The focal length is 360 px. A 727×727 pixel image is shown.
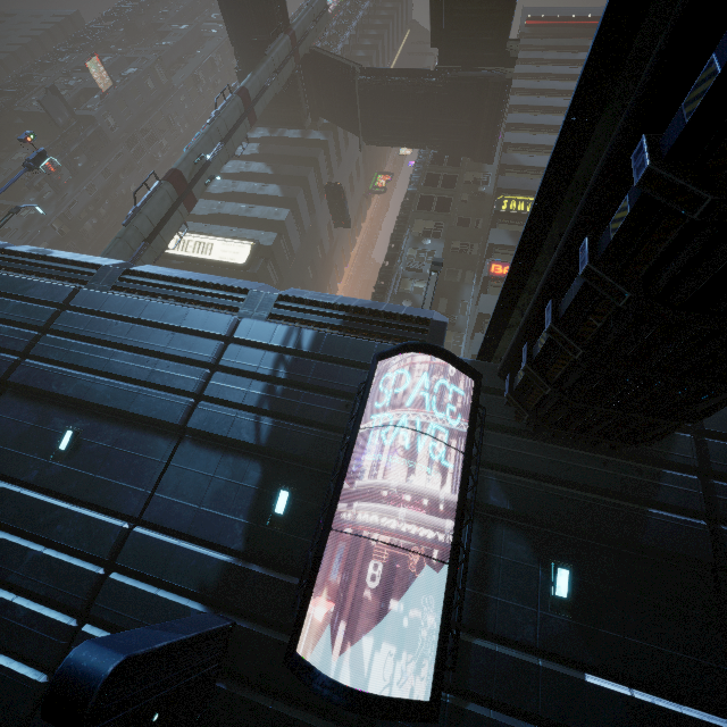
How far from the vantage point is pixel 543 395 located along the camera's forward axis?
7.64 metres

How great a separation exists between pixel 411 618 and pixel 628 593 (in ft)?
13.9

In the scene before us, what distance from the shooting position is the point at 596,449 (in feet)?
27.2

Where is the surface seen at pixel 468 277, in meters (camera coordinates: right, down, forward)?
(7.94, -6.48, 27.47)

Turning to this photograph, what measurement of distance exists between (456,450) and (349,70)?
107 ft

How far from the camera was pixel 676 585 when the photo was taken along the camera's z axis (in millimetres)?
7059

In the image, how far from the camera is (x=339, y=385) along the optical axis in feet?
31.3

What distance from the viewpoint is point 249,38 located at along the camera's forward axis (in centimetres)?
3041

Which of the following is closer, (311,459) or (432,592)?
(432,592)

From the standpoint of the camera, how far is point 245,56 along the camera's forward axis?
104 feet

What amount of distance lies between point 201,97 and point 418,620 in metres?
73.8

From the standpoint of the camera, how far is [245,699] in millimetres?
6586

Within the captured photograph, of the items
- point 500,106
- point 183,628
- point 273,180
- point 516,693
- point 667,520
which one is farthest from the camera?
point 273,180

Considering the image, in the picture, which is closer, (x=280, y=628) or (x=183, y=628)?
(x=183, y=628)

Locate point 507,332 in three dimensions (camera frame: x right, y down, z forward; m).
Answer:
(3.40, -0.74, 8.59)

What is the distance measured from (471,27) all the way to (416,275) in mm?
15892

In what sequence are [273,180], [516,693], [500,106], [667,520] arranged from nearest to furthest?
[516,693] < [667,520] < [500,106] < [273,180]

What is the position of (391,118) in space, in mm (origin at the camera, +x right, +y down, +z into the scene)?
(2302, -20245, 30062)

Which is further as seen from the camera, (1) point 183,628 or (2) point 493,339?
(2) point 493,339

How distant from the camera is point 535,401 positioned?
7.53 m

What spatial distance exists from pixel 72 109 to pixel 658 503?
202 feet

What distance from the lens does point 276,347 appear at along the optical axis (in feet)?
34.0

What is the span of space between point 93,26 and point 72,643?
85.6 meters
